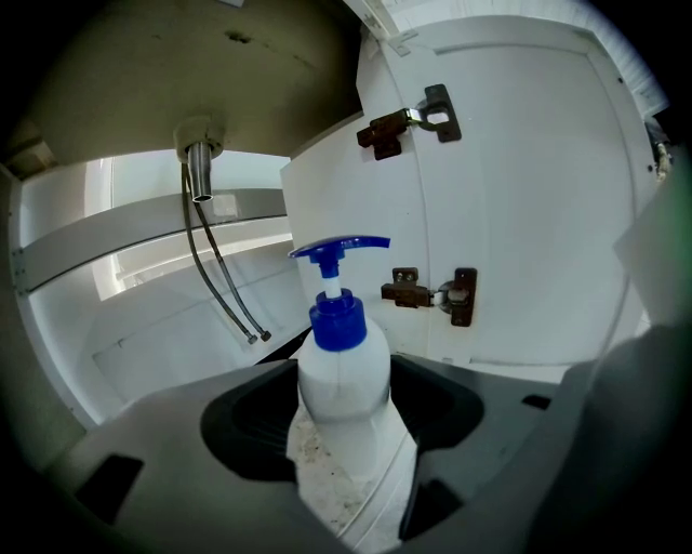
Query: Find the distance between point column 276, row 215 and the camera. Give it in centimetres. Answer in JSON.
Result: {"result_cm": 44.0}
Query: Depth reading at point column 361, row 218? Give it in centimetres. Answer in JSON.
Result: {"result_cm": 19.0}
Query: How far is the white pump bottle at column 343, row 395 located from point column 361, row 218? Give it in centimetres. Answer in JSON.
Result: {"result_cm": 17.8}
